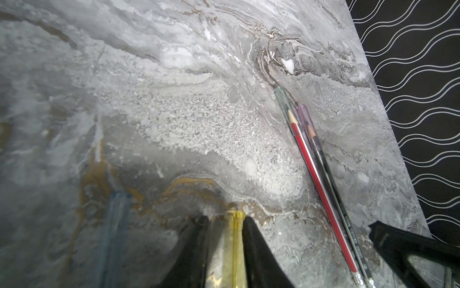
The blurred blue cover located at 114,224 is positioned to the gripper's left.
Measured in the wrist cam image, the blurred blue cover located at 114,224's vertical distance from the end effector's aim line is 2.2cm up.
The TCP must translate sideways to align with the pulled-off yellow cover located at 235,239, by 0.5cm right.
